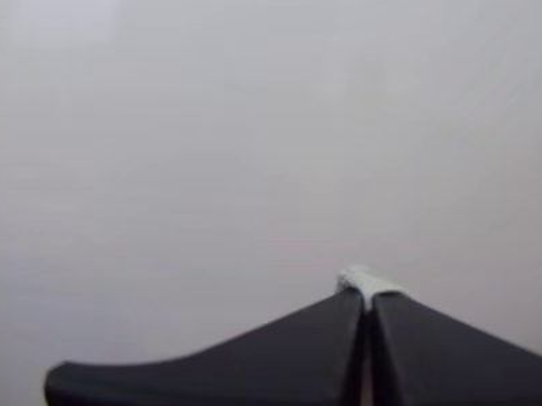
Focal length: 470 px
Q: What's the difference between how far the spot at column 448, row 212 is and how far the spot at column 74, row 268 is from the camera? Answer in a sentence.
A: I'd say 5.4 inches.
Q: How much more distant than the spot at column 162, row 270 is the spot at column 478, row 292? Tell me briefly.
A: Estimated 6.9 inches.
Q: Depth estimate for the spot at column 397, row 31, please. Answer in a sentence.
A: It's 22.4 inches away.
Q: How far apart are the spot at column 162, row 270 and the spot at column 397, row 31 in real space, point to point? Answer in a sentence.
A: I'd say 16.9 inches.
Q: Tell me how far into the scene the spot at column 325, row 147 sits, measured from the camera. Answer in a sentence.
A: I'd estimate 23.1 inches.
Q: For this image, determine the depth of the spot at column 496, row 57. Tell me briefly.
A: Estimated at 24.7 inches.
